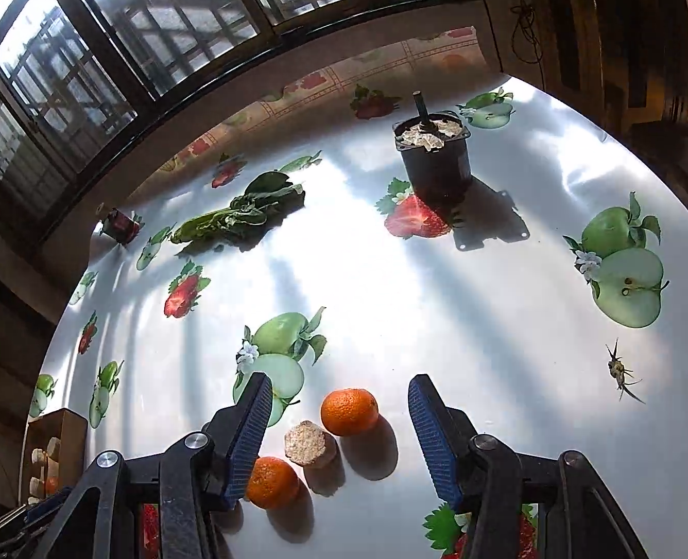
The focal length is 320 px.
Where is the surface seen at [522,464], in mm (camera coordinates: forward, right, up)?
(60, 45, -45)

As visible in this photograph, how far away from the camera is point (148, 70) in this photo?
925 millimetres

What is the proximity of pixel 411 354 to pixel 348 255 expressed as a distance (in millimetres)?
106

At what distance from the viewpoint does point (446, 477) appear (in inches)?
2.61

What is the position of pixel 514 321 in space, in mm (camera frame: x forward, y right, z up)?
(173, 105, -25)

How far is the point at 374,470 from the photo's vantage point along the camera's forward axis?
0.152 m

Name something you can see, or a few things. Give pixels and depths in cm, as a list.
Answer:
- orange [349,412]: 15.3 cm
- black pot [433,158]: 22.6 cm
- beige chunk [310,450]: 15.7 cm

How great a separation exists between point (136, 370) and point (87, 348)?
19.8 centimetres

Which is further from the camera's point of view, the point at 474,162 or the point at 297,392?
the point at 474,162

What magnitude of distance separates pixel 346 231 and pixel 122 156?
1.328 meters

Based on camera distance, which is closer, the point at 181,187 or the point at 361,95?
the point at 361,95

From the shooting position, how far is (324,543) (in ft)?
0.432

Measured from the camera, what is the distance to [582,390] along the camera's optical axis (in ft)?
0.426

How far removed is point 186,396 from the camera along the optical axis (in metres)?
0.234

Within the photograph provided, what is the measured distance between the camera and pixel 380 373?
0.617 feet

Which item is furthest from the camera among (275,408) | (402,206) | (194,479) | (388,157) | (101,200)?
(101,200)

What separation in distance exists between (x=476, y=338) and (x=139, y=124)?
1.520 meters

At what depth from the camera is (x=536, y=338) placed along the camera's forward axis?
0.161 m
